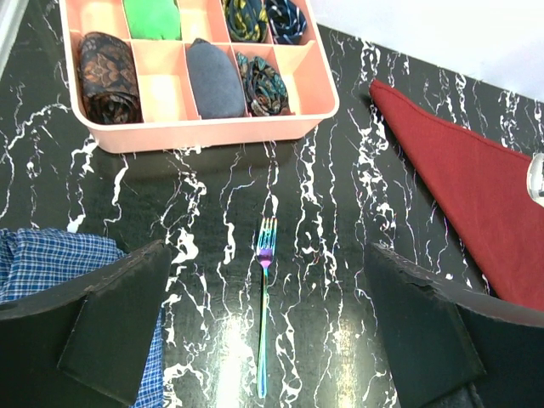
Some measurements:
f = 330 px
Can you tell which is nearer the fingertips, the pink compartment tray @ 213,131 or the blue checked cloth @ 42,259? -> the blue checked cloth
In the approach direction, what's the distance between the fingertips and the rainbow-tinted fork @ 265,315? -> 0.082 metres
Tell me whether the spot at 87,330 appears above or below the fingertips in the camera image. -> below
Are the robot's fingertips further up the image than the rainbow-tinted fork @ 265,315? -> yes
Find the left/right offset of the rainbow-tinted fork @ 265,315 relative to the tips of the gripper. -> left by 0.008 metres
